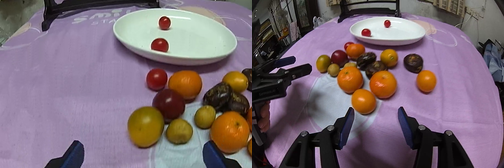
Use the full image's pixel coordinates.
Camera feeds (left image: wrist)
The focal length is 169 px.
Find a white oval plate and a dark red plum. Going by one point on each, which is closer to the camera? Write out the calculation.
White oval plate: pixel (211, 43), depth ≈ 33.3 cm
Dark red plum: pixel (168, 105), depth ≈ 18.1 cm
Comparison: 18.1 < 33.3
Closer to the camera: dark red plum
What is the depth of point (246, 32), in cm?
38.6
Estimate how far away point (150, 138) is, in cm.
16.2
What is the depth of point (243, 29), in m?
0.398
